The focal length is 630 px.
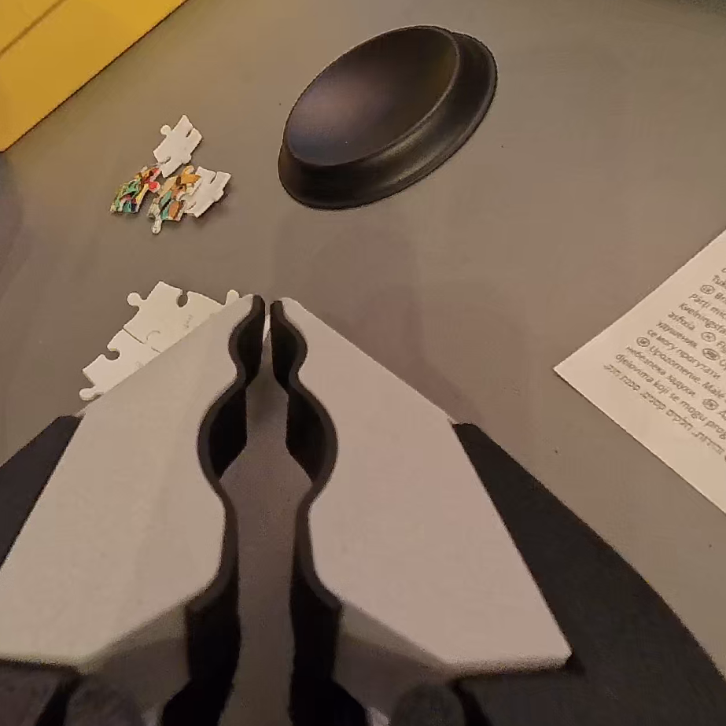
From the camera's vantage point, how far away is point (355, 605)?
6.9 cm

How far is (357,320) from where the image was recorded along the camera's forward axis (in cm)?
21.0

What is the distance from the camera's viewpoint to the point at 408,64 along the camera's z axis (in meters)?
0.25

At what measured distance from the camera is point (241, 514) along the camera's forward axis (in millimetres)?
188

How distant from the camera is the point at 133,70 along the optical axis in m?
0.40

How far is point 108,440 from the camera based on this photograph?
8.6 cm

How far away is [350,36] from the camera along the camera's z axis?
0.990 ft

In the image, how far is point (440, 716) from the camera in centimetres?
6.0
